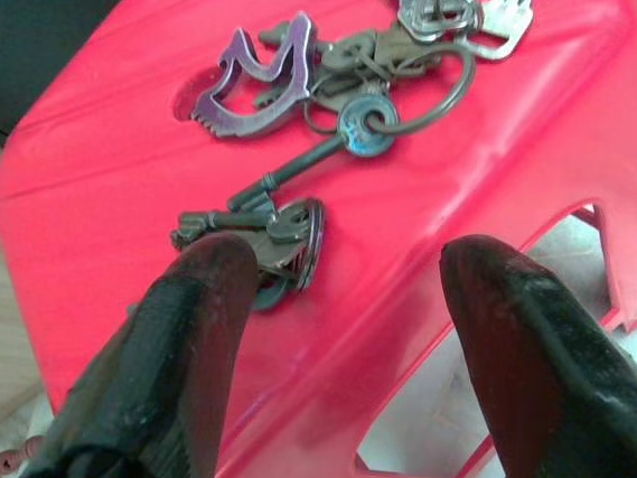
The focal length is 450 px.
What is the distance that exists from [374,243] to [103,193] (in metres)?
0.141

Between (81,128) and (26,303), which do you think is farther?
(81,128)

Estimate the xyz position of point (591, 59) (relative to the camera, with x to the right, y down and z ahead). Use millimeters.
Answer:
(83, -54, 133)

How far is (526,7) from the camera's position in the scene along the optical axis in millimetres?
134

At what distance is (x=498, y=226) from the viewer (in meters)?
0.136

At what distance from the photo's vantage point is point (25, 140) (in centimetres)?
26.8

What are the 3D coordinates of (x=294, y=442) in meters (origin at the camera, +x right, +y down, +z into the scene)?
(-0.007, 0.059, 0.130)

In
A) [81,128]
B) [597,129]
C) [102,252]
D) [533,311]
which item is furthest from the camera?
[81,128]

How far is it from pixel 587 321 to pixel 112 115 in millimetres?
235

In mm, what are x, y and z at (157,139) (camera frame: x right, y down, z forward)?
(-73, -45, 205)

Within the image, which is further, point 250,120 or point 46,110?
point 46,110

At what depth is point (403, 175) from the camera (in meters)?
0.134

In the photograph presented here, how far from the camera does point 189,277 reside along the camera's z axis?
0.247 feet

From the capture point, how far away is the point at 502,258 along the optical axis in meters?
0.080

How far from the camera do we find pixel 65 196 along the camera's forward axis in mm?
224

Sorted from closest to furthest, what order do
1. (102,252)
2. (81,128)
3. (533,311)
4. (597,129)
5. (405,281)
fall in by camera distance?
(533,311), (405,281), (597,129), (102,252), (81,128)

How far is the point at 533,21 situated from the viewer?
0.135 metres

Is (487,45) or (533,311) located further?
(487,45)

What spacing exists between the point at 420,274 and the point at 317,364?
38 millimetres

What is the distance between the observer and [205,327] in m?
0.067

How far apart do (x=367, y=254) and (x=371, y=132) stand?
0.117 ft

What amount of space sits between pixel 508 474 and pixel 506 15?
0.126m

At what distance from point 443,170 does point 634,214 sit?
6.12 inches
